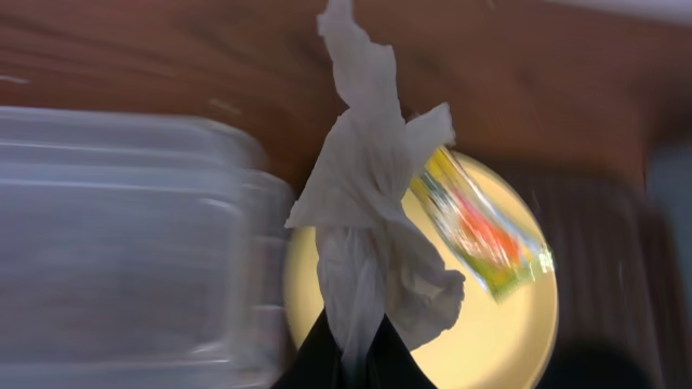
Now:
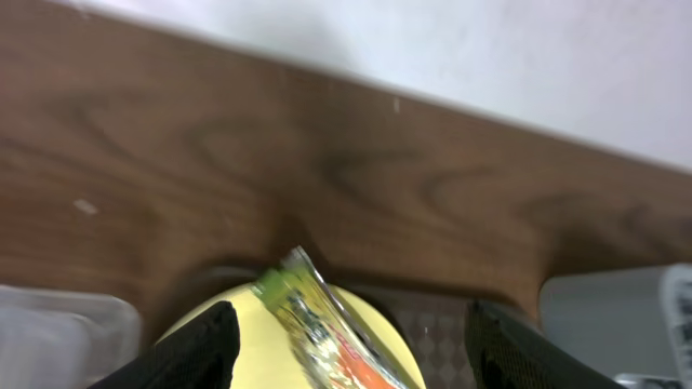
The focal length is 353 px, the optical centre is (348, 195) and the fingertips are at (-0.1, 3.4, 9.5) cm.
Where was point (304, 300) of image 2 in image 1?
[431, 173]
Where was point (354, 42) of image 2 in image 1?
out of view
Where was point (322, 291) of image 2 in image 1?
[448, 160]
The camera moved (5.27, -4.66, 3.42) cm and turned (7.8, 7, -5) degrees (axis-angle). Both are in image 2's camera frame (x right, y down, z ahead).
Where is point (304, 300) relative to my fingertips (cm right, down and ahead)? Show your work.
In image 1: (431, 173)
Lens distortion: small
Without the rotation = (431, 173) rotated by (-7.8, -7, 5) degrees = (386, 226)
Disparity in x = 386 - 304 = 82 px
Pixels from centre = 386 - 348 = 38 px
Depth = (focal length * move right - pixels from centre * move ahead) / disparity = (353 * 5.27 - 38 * 3.42) / 82 = (1860.31 - 129.96) / 82 = 1730.35 / 82 = 21.1 cm
Right of the camera = (x - centre x) * depth / focal length = (304 - 348) * 21.1 / 353 = -2.6 cm
Down from the camera = (y - centre y) * depth / focal length = (300 - 195) * 21.1 / 353 = 6.3 cm
Offset = (right, down, depth) - fingertips = (-2.6, 6.3, 21.1) - (-0.1, 3.4, 9.5) = (-2.5, 2.9, 11.6) cm
Between the fingers? no
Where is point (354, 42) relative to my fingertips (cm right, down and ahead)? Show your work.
In image 1: out of view, so can't triangulate
Depth by eye ~ 29.4 cm
Right of the camera = (x - centre x) * depth / focal length = (354 - 348) * 29.4 / 353 = 0.5 cm
Down from the camera = (y - centre y) * depth / focal length = (42 - 195) * 29.4 / 353 = -12.7 cm
Offset = (right, down, depth) - fingertips = (0.5, -12.7, 29.4) - (-0.1, 3.4, 9.5) = (0.6, -16.1, 19.9) cm
Between the fingers? no
